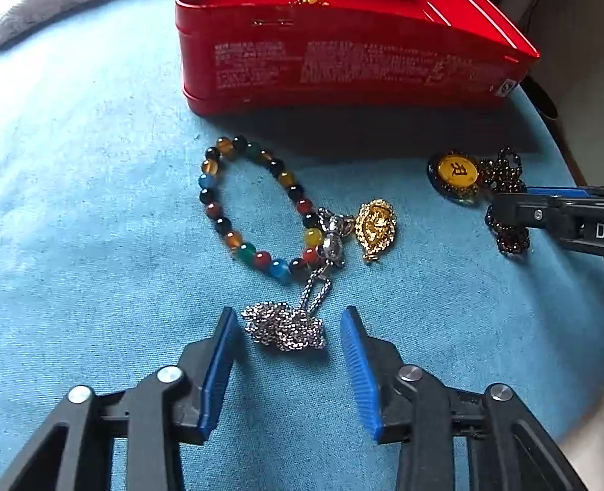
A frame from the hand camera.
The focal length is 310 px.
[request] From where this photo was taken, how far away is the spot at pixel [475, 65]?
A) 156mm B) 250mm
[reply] A
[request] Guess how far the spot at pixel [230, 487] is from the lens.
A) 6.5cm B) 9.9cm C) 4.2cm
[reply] B
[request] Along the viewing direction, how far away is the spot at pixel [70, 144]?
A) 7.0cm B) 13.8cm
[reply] B
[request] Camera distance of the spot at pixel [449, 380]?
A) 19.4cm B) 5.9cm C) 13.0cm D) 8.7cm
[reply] C
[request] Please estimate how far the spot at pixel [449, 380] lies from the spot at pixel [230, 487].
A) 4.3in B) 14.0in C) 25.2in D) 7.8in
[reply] A
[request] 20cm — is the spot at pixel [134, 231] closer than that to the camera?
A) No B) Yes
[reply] B
